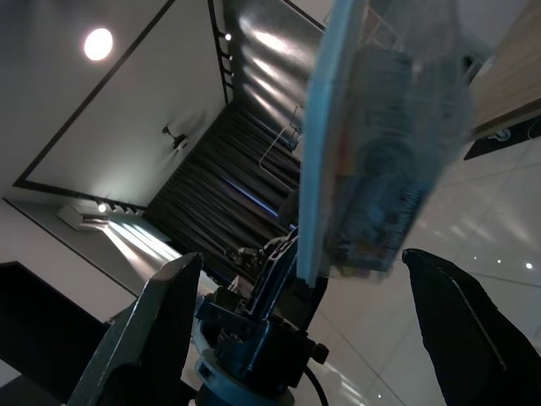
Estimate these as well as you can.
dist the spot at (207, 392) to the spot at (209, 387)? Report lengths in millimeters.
5 millimetres

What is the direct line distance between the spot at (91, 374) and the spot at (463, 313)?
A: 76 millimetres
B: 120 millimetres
A

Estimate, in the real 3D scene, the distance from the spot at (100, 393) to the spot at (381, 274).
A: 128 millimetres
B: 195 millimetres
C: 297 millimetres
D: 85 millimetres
A

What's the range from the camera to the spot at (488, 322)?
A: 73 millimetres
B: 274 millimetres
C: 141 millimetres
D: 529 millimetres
A

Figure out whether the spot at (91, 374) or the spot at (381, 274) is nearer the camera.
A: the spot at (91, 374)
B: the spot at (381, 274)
A

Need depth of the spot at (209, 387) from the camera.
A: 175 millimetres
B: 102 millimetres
A

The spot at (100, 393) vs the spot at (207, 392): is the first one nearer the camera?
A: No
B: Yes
B

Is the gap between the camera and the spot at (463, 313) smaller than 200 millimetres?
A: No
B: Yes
B

